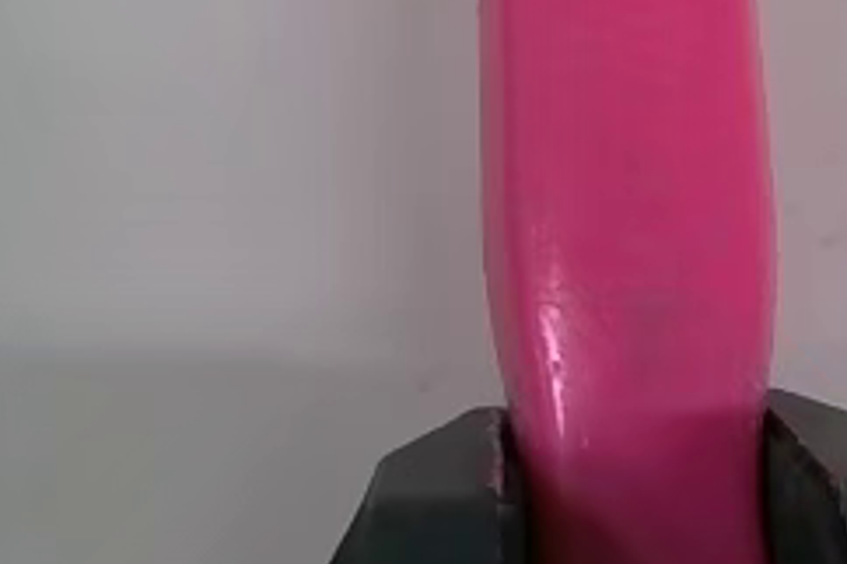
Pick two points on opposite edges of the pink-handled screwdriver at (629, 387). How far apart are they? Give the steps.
Physical size ≈ 1.7 cm
Opposite edges: (510, 393), (765, 382)
Size in pixels = sqrt((765 - 510)^2 + (393 - 382)^2) = 255 px
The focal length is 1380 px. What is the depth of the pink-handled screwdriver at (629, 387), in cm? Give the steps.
Distance = focal length * physical size / size in pixels = 1380 * 1.7 / 255 = 9.2 cm
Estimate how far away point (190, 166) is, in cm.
10.7
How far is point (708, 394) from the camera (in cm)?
8.8
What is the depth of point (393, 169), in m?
0.107
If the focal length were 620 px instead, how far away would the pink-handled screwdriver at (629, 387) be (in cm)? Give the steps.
Distance = focal length * physical size / size in pixels = 620 * 1.7 / 255 = 4.1 cm
